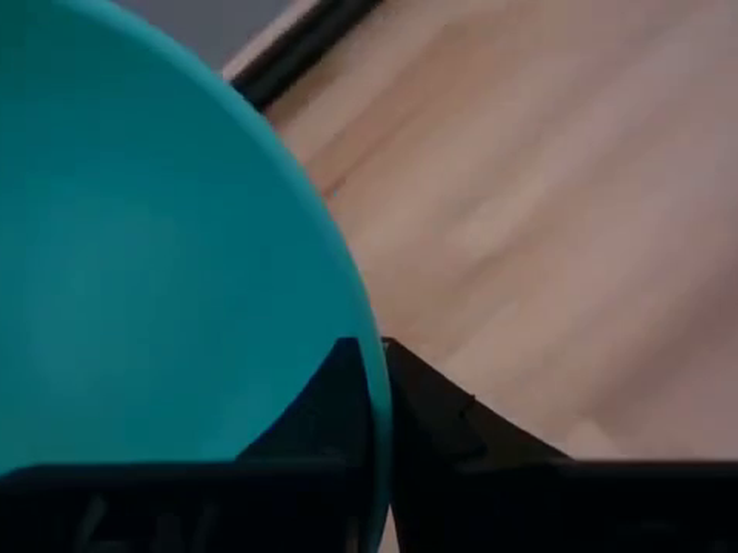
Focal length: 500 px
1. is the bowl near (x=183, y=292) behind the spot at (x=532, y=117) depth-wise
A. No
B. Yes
A. No
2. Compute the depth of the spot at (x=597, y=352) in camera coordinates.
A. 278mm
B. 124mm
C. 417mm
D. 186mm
A. 278mm
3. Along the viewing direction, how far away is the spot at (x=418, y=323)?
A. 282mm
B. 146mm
A. 282mm
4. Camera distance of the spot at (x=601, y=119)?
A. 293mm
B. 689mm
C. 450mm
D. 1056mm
A. 293mm
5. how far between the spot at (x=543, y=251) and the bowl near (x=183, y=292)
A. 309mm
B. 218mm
B. 218mm
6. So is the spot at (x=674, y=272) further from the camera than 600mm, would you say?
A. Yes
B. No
B. No
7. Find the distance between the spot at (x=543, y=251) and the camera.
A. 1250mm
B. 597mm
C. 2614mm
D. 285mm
D. 285mm
